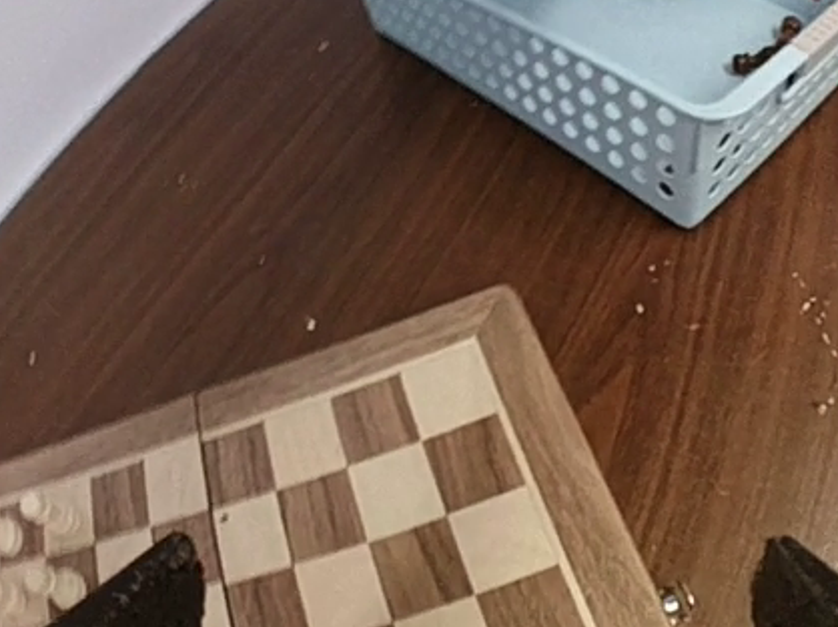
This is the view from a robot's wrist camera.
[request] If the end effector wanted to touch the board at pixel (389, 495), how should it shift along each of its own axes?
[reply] 0.032 m left / 0.093 m down / 0.107 m forward
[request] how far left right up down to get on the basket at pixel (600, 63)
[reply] 0.048 m right / 0.041 m up
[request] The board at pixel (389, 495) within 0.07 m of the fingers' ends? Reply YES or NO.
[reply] NO
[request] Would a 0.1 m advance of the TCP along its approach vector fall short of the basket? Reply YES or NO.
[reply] YES
